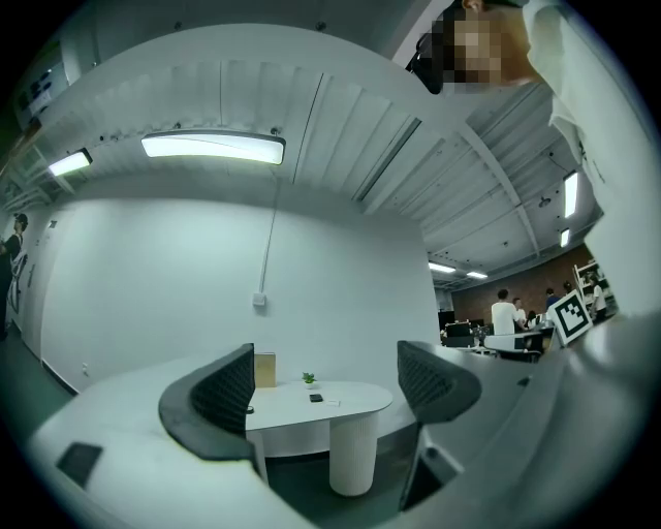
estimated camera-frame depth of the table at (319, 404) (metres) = 0.64
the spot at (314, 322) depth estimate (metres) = 1.16
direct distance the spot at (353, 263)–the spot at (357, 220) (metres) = 0.54
